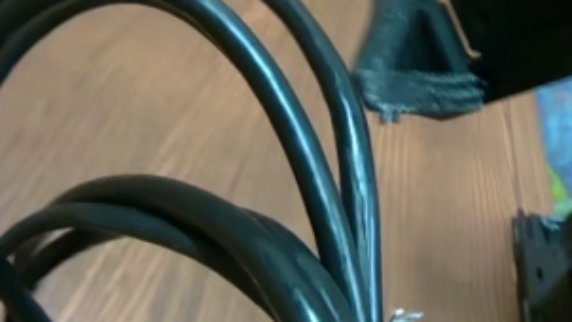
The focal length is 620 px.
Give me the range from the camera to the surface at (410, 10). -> Roughly 21.9 cm from the viewpoint.
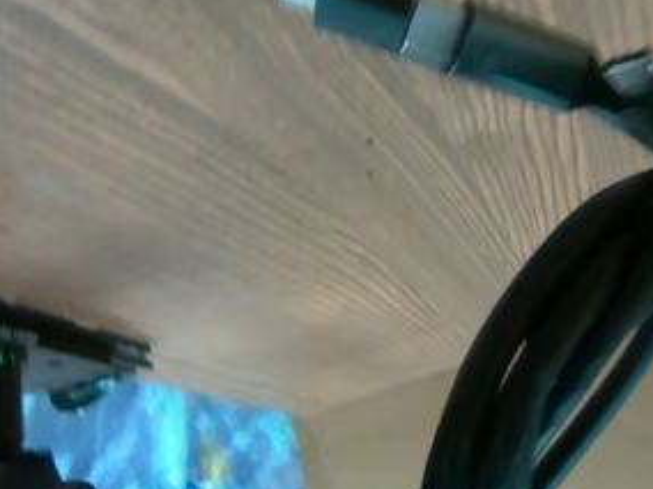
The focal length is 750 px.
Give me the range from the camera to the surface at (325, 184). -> Roughly 44.7 cm from the viewpoint.
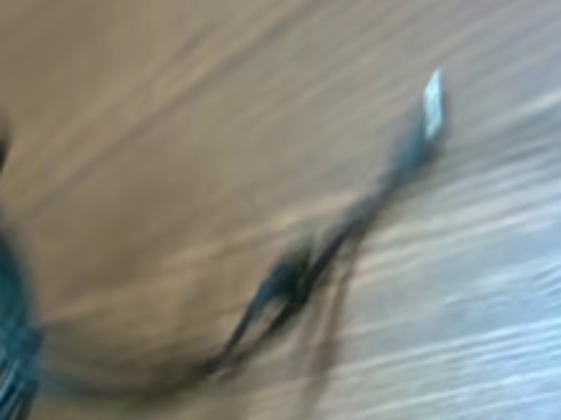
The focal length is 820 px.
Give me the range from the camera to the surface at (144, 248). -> Roughly 46.2 cm from the viewpoint.
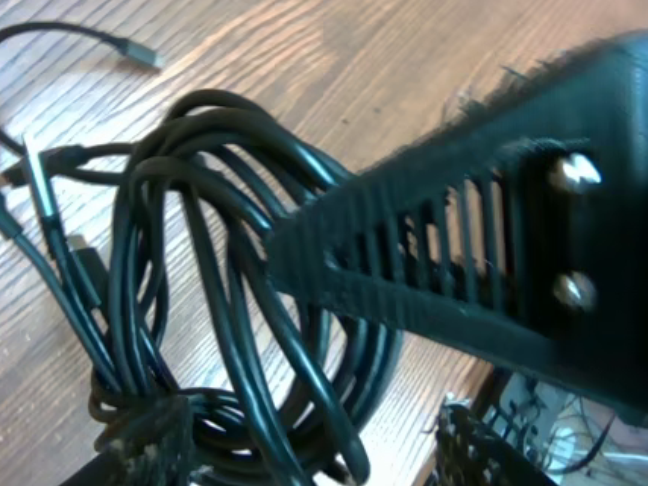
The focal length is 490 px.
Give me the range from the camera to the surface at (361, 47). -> Roughly 41.5 cm from the viewpoint.
